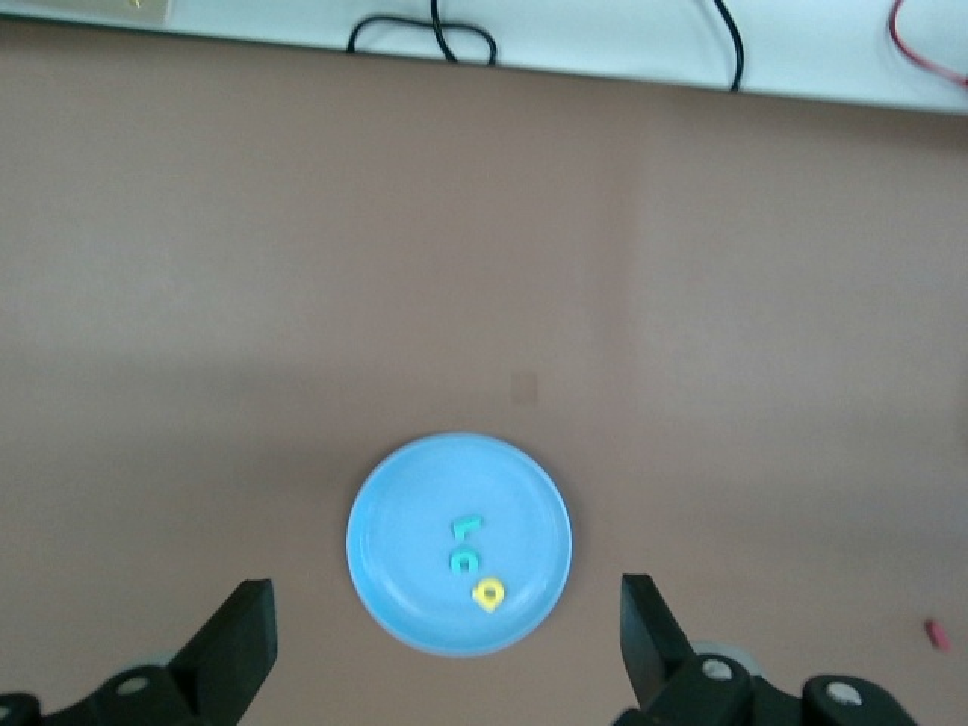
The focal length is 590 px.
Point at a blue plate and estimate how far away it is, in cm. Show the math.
Location: (459, 537)
Endpoints: (347, 544), (570, 544)
Apparent size = 570 - 347 = 223 px
Actual size ~ 19.8 cm
Distance = focal length * actual size / apparent size = 590 * 19.8 / 223 = 52.4 cm
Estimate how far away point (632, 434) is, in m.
0.534
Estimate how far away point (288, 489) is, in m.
0.537
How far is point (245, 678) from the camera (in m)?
0.130
